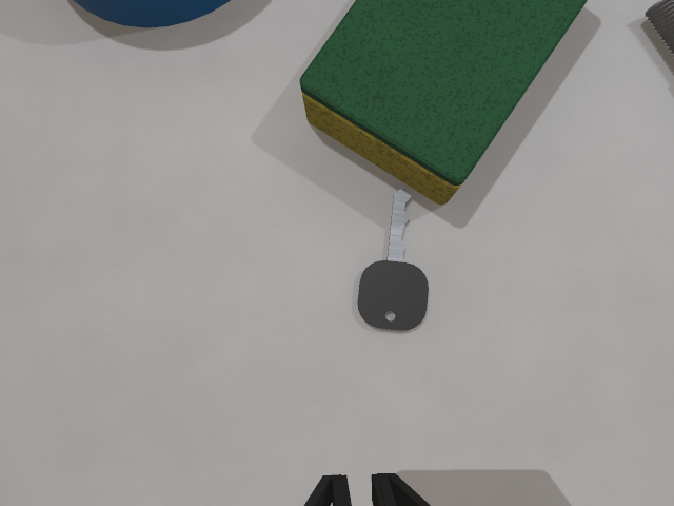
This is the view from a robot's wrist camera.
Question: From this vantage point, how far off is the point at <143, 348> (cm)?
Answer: Approximately 19.3 centimetres.

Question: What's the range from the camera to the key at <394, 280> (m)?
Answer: Somewhere near 0.191 metres.

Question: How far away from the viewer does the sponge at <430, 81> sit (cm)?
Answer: It's 17.0 centimetres away.

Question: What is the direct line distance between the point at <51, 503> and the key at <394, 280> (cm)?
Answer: Roughly 15.8 centimetres in a straight line.

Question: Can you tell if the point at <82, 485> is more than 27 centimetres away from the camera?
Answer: no

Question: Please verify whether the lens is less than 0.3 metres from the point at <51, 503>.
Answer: yes

